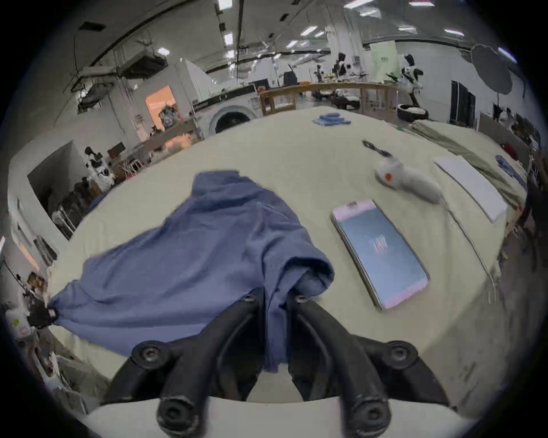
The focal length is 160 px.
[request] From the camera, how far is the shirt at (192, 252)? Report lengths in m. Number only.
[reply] 0.206
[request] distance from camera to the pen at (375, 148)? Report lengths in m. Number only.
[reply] 0.340
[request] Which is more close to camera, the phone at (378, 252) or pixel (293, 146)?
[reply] phone at (378, 252)
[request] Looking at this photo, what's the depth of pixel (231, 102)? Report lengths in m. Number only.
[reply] 1.176
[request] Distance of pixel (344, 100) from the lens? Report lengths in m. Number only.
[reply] 3.053
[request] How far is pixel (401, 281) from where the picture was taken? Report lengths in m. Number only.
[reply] 0.130
